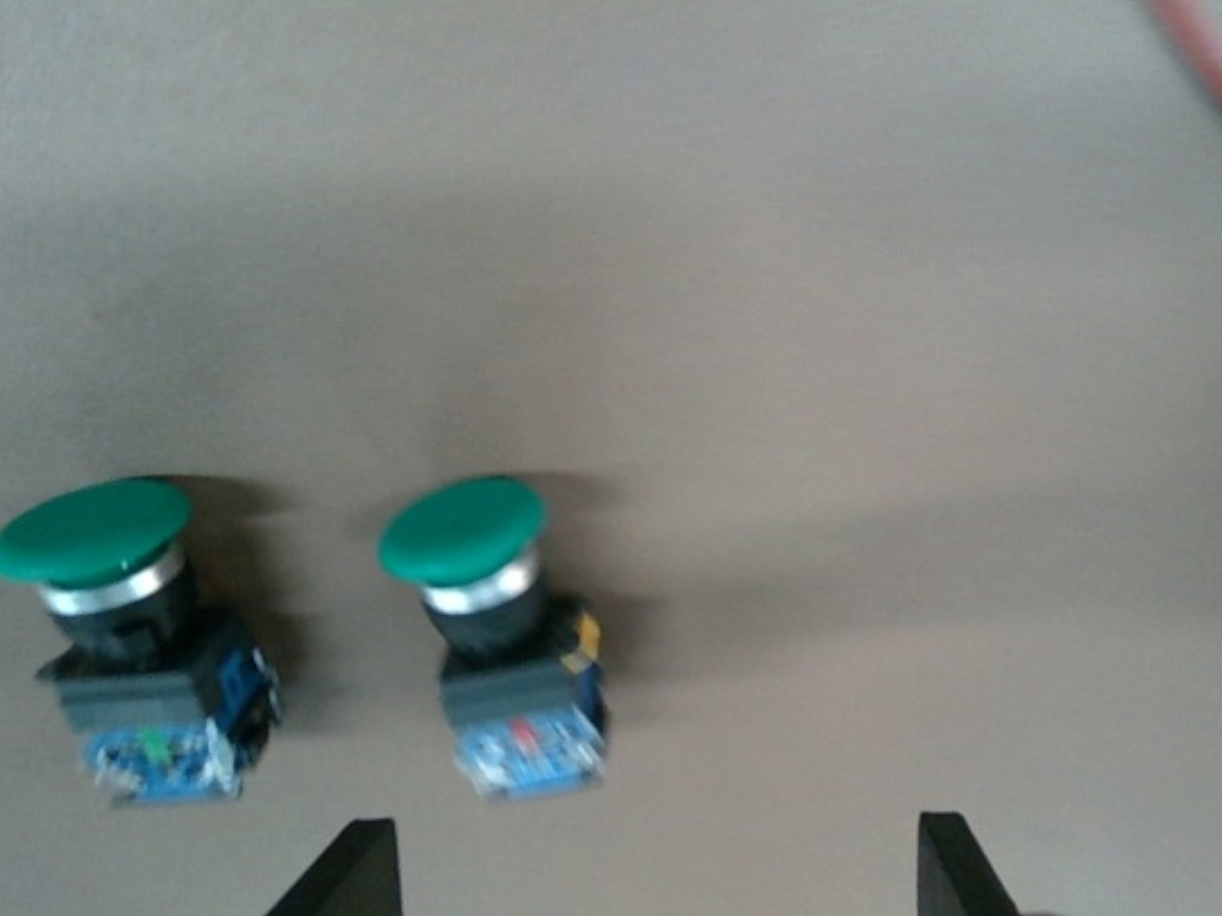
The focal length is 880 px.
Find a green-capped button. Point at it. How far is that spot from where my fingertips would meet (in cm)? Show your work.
Where the fingertips would meet: at (663, 834), depth ≈ 16.4 cm
Green-capped button: at (456, 536), depth ≈ 20.0 cm
Forward = object depth - fingertip depth = 20.0 - 16.4 = 3.6 cm
Right of the fingertips ≈ -4.9 cm
Down from the fingertips ≈ -5.4 cm
Distance = √(forward² + right² + down²) = √(3.6² + (-4.9)² + (-5.4)²) = 8.1 cm
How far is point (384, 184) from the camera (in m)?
0.189
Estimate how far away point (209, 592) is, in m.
0.231
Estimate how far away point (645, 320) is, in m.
0.206
